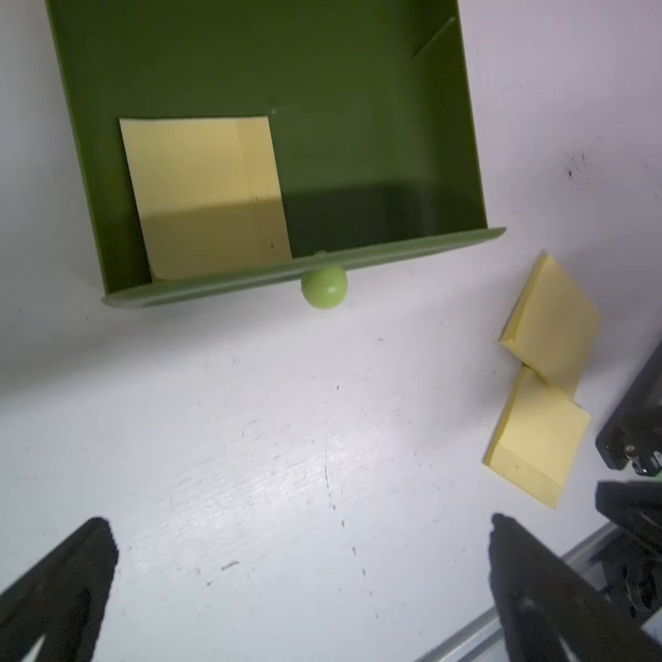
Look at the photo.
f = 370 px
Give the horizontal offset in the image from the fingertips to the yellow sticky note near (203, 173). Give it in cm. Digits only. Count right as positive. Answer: -5.8
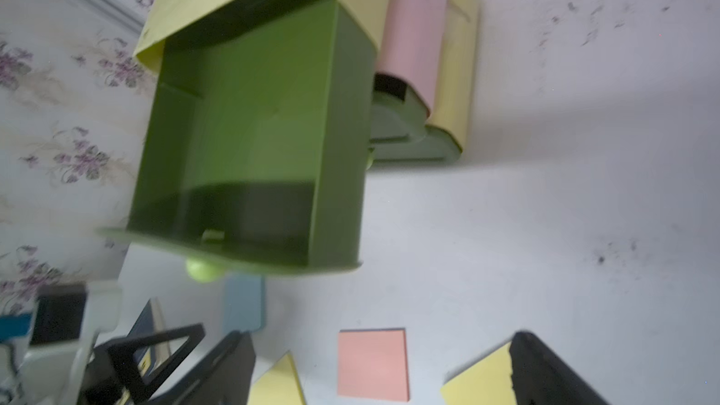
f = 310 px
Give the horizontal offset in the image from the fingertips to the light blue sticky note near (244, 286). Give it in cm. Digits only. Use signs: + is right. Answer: -17.8
